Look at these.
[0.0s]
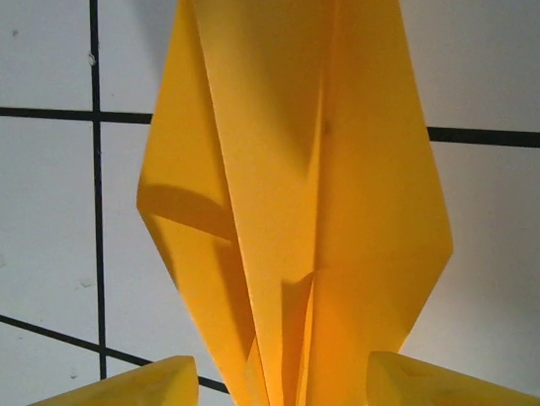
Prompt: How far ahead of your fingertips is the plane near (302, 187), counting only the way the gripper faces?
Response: 3.3 centimetres

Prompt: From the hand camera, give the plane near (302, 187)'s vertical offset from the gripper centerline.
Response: up 3.5 centimetres

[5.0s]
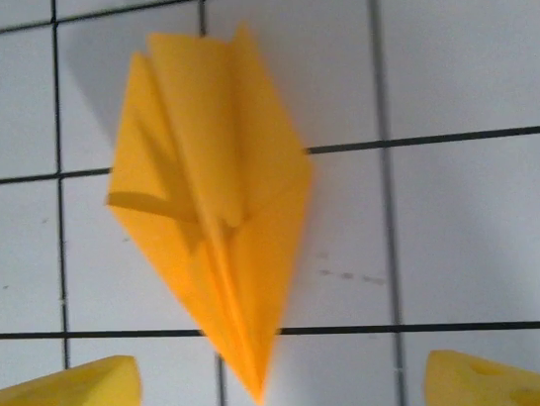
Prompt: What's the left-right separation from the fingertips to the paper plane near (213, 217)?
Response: left 3.3 centimetres

